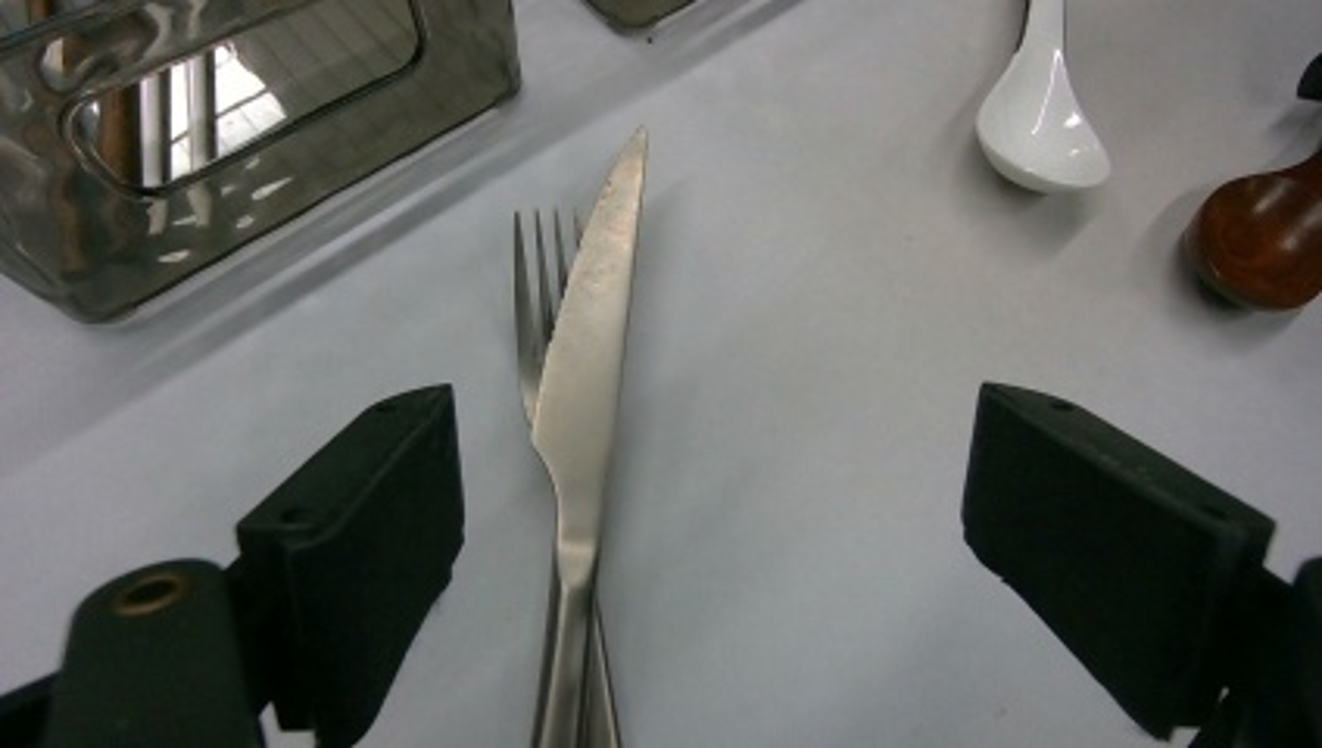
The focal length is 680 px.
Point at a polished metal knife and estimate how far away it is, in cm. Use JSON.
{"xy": [584, 353], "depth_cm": 17.3}
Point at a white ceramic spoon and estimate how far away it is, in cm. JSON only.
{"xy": [1039, 141], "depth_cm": 21.8}
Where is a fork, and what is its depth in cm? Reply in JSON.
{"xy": [534, 313], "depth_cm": 19.6}
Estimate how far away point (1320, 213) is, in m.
0.207
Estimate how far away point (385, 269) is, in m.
0.201
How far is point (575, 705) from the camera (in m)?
0.155
